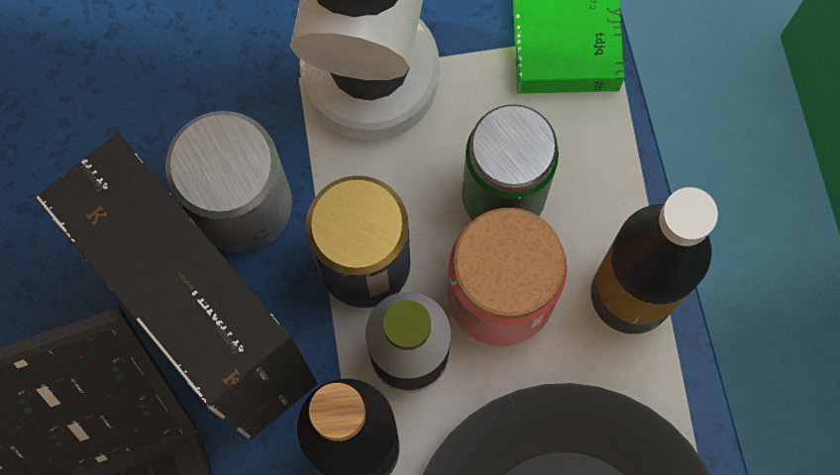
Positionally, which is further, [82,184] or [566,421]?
[566,421]

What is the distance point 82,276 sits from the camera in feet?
3.348

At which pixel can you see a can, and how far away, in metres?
[230,181], 0.922 metres

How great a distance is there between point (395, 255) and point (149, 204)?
166mm

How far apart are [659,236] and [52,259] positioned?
0.455 metres

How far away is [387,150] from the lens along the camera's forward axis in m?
1.041

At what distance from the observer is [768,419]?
67.26 inches

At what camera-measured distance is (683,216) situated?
79.0cm

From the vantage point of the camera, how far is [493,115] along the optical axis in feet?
2.997

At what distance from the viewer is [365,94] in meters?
1.002

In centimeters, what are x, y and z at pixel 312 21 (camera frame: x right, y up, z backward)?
(-6.6, 13.3, -87.0)

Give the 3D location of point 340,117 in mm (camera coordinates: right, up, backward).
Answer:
(-57, 86, -1011)

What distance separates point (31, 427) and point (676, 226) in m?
0.423

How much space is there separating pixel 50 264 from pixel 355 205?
0.258 meters

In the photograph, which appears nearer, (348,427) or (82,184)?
(348,427)

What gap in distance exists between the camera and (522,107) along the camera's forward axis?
91.5 centimetres

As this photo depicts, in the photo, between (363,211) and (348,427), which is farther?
(363,211)

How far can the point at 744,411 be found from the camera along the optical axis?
1.711 meters
